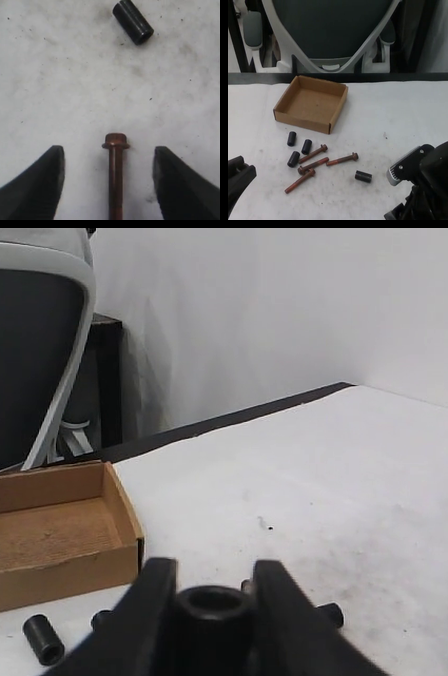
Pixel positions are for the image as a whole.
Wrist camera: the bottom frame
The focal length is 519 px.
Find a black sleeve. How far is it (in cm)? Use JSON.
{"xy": [212, 640], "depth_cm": 10.1}
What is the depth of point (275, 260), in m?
1.028
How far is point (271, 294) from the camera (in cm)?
106.2
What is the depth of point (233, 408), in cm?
126.7
